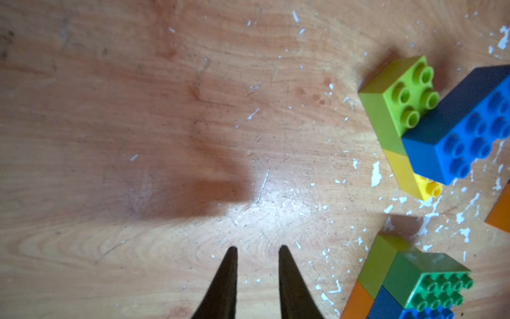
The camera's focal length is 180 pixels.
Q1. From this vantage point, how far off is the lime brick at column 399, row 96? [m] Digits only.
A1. 0.099

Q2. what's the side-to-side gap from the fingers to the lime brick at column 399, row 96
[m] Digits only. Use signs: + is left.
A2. -0.078

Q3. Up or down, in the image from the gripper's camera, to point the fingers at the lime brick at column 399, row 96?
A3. up

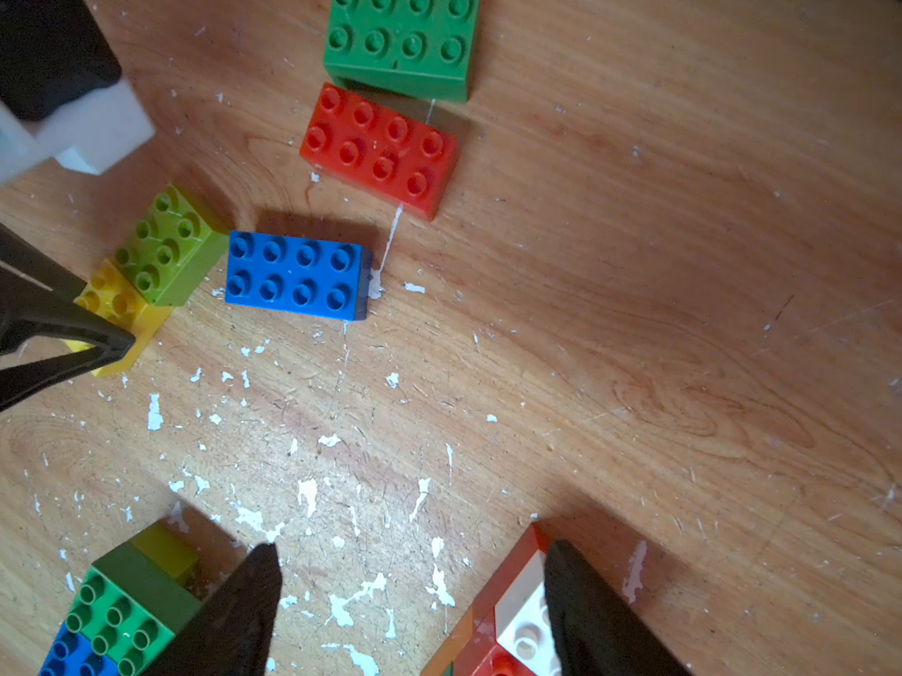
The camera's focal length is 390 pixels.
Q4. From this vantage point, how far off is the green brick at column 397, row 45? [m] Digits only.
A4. 0.166

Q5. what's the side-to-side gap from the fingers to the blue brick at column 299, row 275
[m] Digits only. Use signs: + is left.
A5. +0.055

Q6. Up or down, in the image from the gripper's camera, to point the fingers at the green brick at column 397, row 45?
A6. up

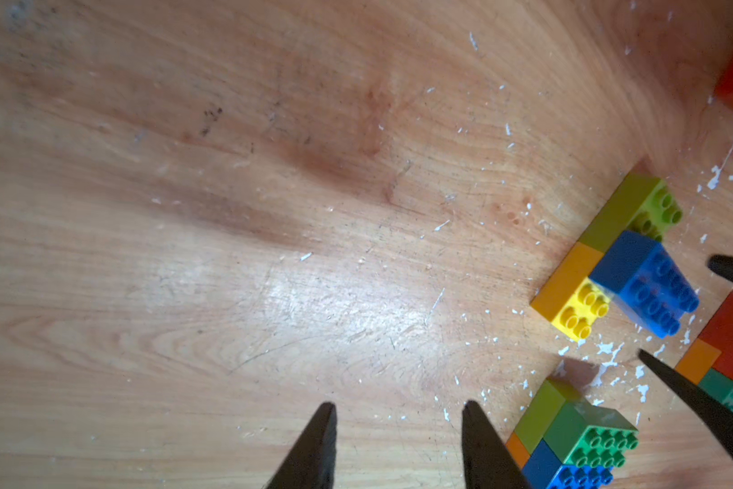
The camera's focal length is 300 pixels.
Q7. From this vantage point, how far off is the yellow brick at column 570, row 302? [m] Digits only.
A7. 0.176

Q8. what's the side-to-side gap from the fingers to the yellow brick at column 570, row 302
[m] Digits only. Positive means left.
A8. -0.100

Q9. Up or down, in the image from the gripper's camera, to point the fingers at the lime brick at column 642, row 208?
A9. up

